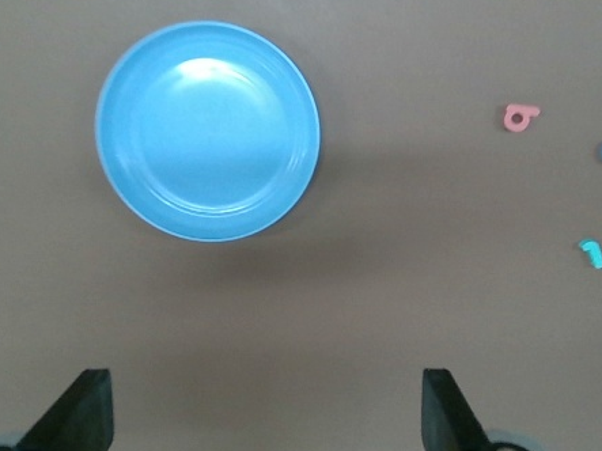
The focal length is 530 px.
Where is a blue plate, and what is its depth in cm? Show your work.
Location: (208, 131)
Opposite edges: (128, 51), (288, 211)
Size in pixels = √((288 − 128)² + (211 − 51)²) = 226 px
Actual size ≈ 19.9 cm
Depth = focal length × actual size / size in pixels = 530 × 19.9 / 226 = 46.7 cm
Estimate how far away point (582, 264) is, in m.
0.535
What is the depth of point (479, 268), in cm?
53.1
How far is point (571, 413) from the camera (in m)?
0.570
